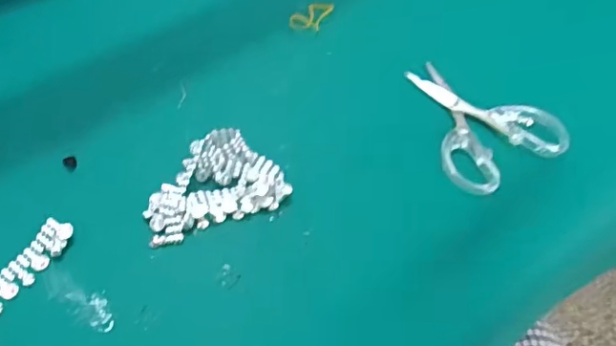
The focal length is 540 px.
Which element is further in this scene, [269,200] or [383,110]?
[383,110]

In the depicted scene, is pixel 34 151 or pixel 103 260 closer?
pixel 103 260

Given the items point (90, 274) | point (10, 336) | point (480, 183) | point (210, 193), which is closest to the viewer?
point (10, 336)

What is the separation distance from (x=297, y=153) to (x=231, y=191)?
0.059m

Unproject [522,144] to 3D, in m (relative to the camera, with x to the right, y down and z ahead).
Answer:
(0.145, -0.019, 0.407)

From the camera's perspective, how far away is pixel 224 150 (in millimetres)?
349

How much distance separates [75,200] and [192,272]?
0.093m

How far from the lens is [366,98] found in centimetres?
42.3

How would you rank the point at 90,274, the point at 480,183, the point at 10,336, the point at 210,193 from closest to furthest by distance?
the point at 10,336 < the point at 90,274 < the point at 210,193 < the point at 480,183

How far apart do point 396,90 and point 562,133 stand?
11.5cm

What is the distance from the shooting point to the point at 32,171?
1.131 feet

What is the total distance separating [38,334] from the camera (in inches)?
11.05

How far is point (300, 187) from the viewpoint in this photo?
0.368 m

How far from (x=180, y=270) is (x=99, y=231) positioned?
2.26 inches

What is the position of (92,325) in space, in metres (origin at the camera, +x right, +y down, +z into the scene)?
(-0.125, 0.089, 0.291)

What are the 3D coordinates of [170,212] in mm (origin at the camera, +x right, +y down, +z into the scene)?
(-88, 25, 332)

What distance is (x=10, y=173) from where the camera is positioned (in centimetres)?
34.0

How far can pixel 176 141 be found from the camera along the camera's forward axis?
372 millimetres

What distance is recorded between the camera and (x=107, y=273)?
0.310 m

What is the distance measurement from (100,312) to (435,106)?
0.922 ft

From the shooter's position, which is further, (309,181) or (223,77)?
(223,77)

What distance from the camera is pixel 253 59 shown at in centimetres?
43.4

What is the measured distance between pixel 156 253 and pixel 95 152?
0.300ft
